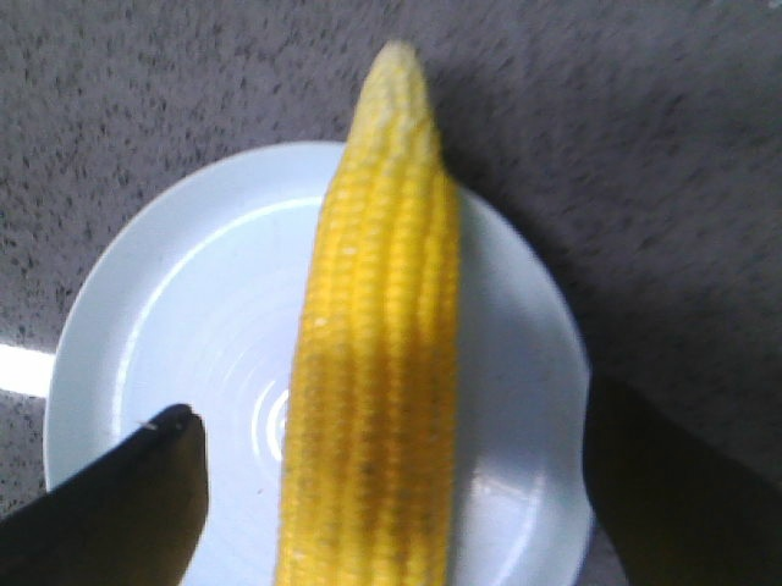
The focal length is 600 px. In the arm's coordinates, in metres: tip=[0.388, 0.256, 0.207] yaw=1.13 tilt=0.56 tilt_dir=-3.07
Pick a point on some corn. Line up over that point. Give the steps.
Corn: at (368, 464)
Where the gripper would land: (446, 420)
Offset right in the image ≈ -0.017 m
Offset up in the image ≈ -0.009 m
Image right, in the arm's axes = (cos(yaw), sin(yaw)) = (cos(1.13), sin(1.13)) = (0.427, 0.904)
Image up, in the arm's axes = (-sin(yaw), cos(yaw)) = (-0.904, 0.427)
Move = offset right * image right + offset up * image up = -0.017 * (0.427, 0.904) + (-0.009) * (-0.904, 0.427) = (0.001, -0.019) m
Goal = tip + move = (0.388, 0.256) + (0.001, -0.019) = (0.389, 0.237) m
Length of the move = sqrt(0.001^2 + (-0.019)^2) = 0.019 m
Lined up to begin with (within 0.02 m)? 0.019 < 0.02, so yes
